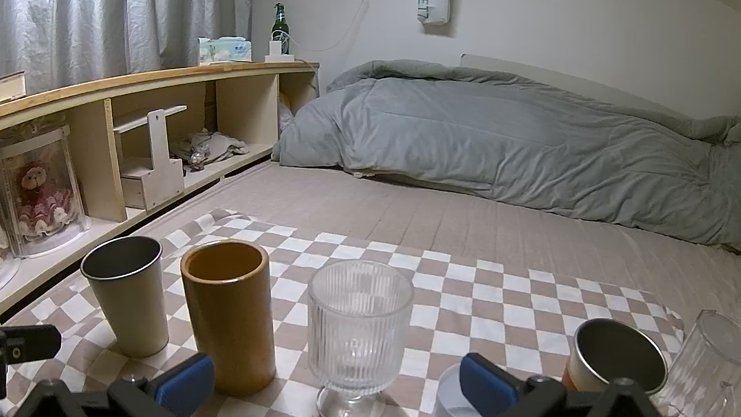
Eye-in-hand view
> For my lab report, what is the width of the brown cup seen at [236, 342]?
Just about 6.5 cm.
